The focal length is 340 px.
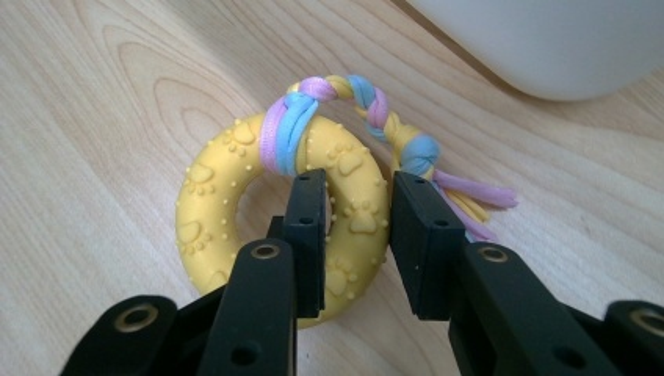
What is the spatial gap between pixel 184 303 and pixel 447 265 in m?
0.10

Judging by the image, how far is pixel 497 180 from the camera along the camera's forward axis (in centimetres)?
13.1

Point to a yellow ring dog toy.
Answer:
(274, 212)

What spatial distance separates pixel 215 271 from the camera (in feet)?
0.32

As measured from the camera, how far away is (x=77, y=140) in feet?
0.49

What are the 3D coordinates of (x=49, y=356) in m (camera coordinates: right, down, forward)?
(-0.106, 0.063, 0.127)

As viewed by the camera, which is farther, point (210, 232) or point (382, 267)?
point (382, 267)

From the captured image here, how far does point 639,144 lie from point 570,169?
1.13 inches

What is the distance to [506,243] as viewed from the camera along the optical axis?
125 millimetres

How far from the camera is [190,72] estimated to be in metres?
0.15

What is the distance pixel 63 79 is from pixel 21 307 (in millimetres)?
102

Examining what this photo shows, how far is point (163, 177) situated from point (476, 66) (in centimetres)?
14.1

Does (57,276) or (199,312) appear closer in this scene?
(199,312)

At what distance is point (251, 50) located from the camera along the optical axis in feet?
0.51

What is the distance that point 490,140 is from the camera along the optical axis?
0.446 feet

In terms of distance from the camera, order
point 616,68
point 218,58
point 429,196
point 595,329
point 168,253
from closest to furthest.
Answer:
point 595,329, point 429,196, point 616,68, point 168,253, point 218,58

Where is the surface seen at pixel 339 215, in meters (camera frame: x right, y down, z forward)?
(0.002, 0.008, 0.100)

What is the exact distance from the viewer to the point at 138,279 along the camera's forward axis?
13.2 cm
